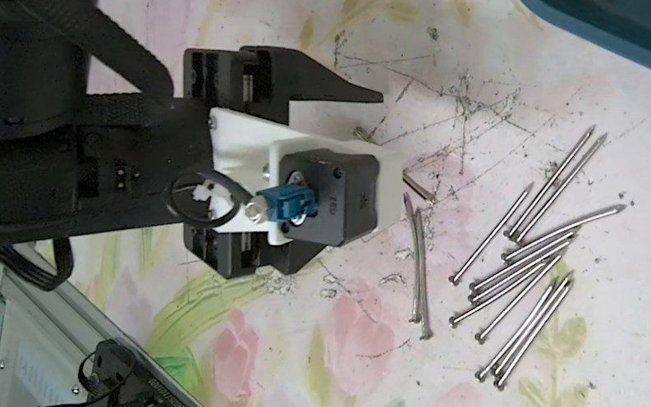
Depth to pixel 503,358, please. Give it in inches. 12.0 inches
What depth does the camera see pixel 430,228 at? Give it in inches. 13.3 inches
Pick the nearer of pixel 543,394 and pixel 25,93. Pixel 25,93
